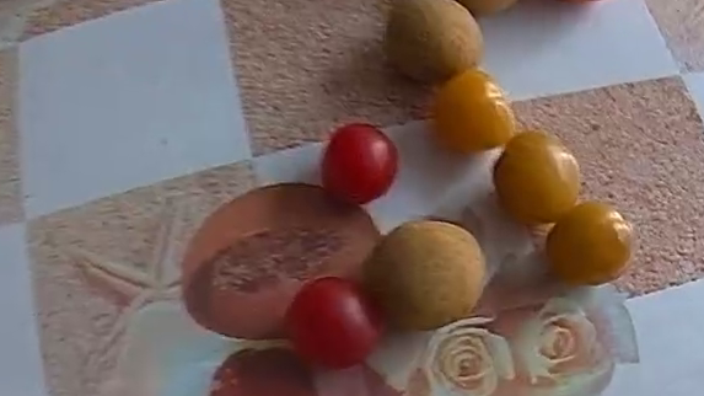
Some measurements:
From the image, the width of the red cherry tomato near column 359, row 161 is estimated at 1.9cm.
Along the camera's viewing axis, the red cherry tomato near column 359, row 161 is 18.5cm out.
